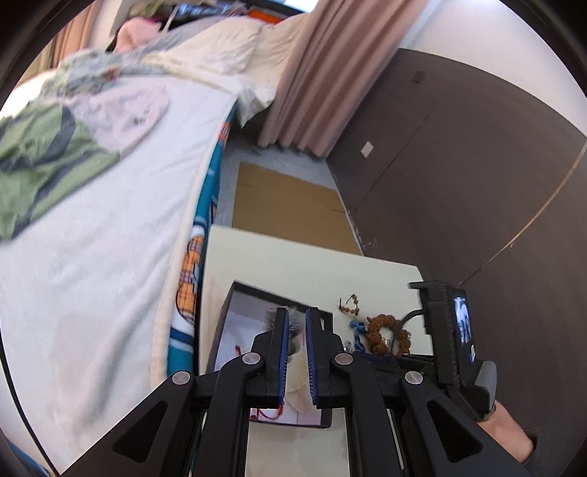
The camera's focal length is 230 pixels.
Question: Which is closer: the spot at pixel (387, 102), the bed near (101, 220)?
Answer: Out of the spot at pixel (387, 102) and the bed near (101, 220), closest to the camera is the bed near (101, 220).

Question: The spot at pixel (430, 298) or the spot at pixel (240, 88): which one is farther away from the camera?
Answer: Depth comparison of the spot at pixel (430, 298) and the spot at pixel (240, 88): the farther is the spot at pixel (240, 88).

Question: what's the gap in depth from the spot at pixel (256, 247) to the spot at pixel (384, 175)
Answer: With the spot at pixel (256, 247) set to zero depth, the spot at pixel (384, 175) sits at 84.1cm.

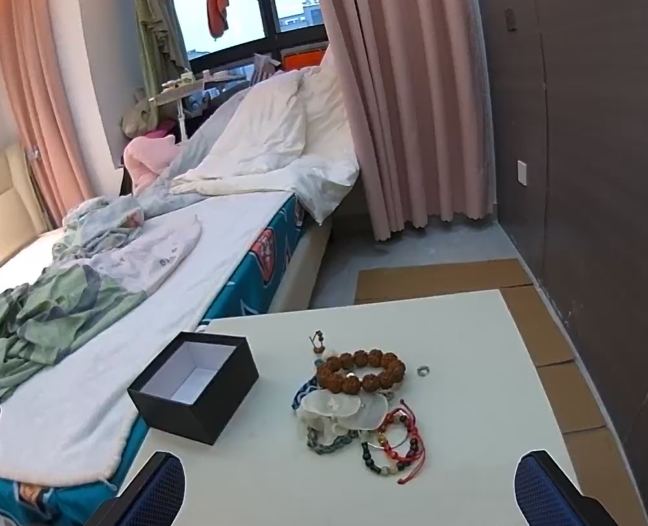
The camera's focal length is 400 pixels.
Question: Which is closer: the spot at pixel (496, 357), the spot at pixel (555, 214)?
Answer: Out of the spot at pixel (496, 357) and the spot at pixel (555, 214), closest to the camera is the spot at pixel (496, 357).

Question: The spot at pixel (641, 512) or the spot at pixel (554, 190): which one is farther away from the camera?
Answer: Depth comparison of the spot at pixel (641, 512) and the spot at pixel (554, 190): the farther is the spot at pixel (554, 190).

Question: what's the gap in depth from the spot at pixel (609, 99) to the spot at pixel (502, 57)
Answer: With the spot at pixel (609, 99) set to zero depth, the spot at pixel (502, 57) sits at 70.4cm.

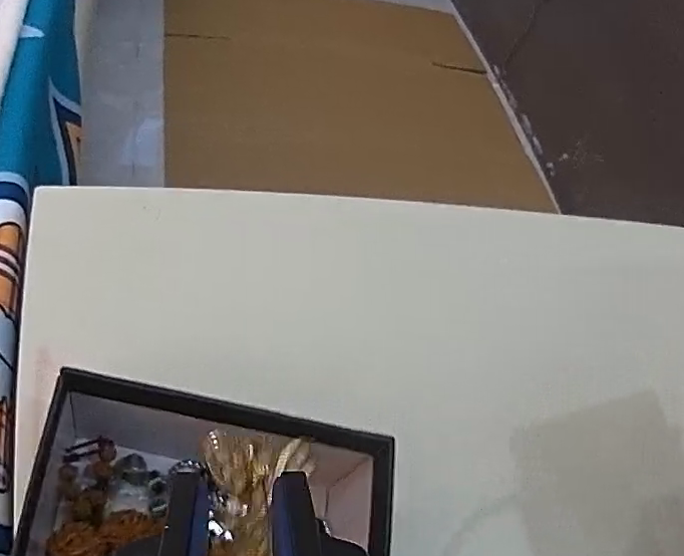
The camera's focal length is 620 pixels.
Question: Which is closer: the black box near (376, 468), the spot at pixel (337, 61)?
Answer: Out of the black box near (376, 468) and the spot at pixel (337, 61), closest to the camera is the black box near (376, 468).

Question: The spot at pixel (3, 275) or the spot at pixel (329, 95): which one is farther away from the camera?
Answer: Depth comparison of the spot at pixel (3, 275) and the spot at pixel (329, 95): the farther is the spot at pixel (329, 95).

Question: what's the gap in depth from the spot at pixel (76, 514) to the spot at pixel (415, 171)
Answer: With the spot at pixel (76, 514) set to zero depth, the spot at pixel (415, 171) sits at 86.0cm.

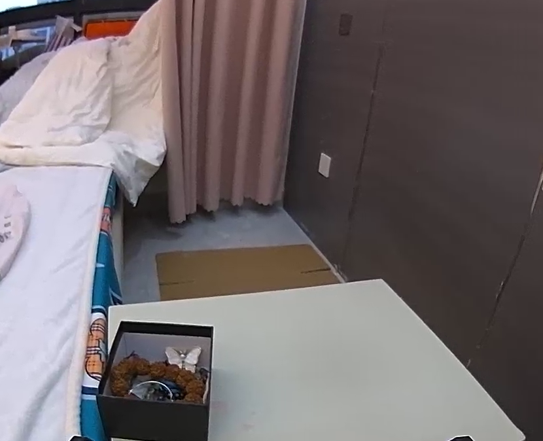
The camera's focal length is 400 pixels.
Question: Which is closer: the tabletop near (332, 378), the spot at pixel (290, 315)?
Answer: Out of the tabletop near (332, 378) and the spot at pixel (290, 315), closest to the camera is the tabletop near (332, 378).

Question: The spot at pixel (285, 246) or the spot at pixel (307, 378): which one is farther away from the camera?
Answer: Depth comparison of the spot at pixel (285, 246) and the spot at pixel (307, 378): the farther is the spot at pixel (285, 246).

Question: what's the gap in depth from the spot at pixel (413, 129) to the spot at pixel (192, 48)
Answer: With the spot at pixel (413, 129) set to zero depth, the spot at pixel (192, 48) sits at 45.2cm.

